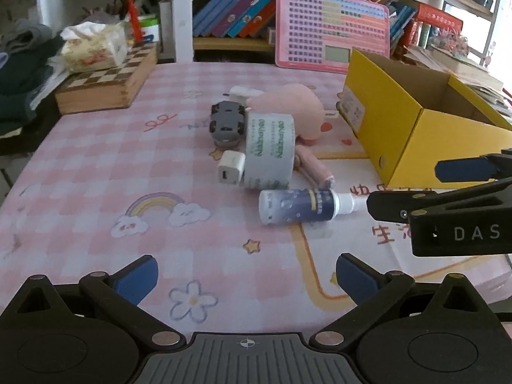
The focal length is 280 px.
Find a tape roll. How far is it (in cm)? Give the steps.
Pixel: (269, 133)
Edge pixels: (245, 150), (294, 153)
Span in the image = √((294 − 245)² + (153 − 150)²) = 49 px
True span ≈ 4.6 cm
Distance = focal length × true span / span in the image = 280 × 4.6 / 49 = 26.3 cm
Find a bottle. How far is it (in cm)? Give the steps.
Pixel: (280, 207)
Edge pixels: (312, 190), (313, 221)
Span in the image = √((313 − 312)² + (221 − 190)²) = 31 px
True span ≈ 3.1 cm
Distance = focal length × true span / span in the image = 280 × 3.1 / 31 = 28.0 cm
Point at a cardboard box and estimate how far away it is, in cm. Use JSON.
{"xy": [412, 117], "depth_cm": 26.5}
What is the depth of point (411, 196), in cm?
12.9
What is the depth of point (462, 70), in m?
0.524
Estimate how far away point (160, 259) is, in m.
0.240
